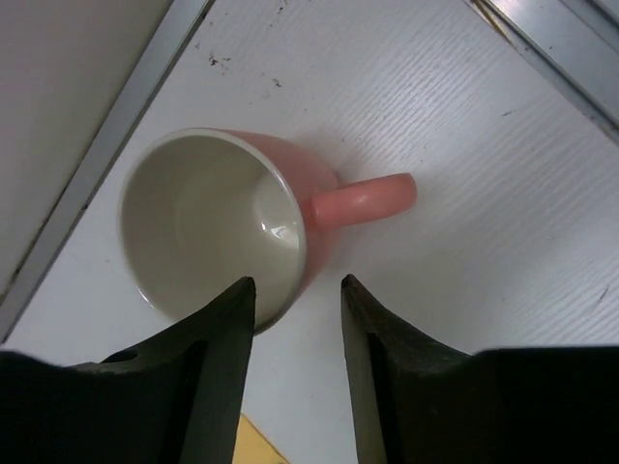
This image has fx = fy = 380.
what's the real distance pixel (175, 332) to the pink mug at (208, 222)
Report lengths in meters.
About 0.117 meters.

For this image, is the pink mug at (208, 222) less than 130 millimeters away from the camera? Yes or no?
No.

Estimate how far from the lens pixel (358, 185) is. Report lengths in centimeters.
14.1 centimeters.

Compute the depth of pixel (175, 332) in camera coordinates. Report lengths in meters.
The depth is 0.092 meters.

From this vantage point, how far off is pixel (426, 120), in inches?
Its depth is about 8.2 inches.

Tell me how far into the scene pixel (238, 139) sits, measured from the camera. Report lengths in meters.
About 0.132 meters from the camera.

